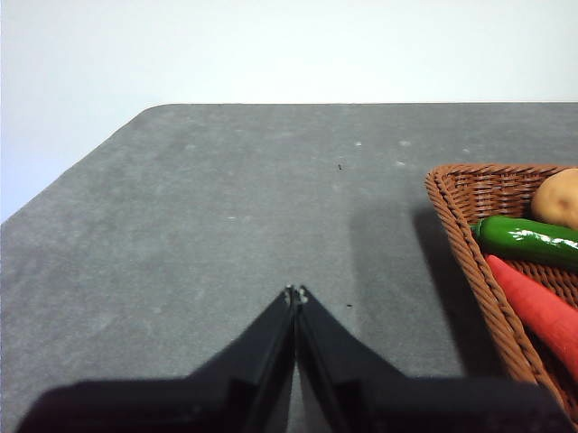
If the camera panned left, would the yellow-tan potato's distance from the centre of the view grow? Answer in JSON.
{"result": "yes"}
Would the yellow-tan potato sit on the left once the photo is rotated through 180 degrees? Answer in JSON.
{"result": "yes"}
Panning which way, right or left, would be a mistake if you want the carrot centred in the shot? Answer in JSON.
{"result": "left"}
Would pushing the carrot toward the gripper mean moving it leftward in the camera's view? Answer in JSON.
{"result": "yes"}
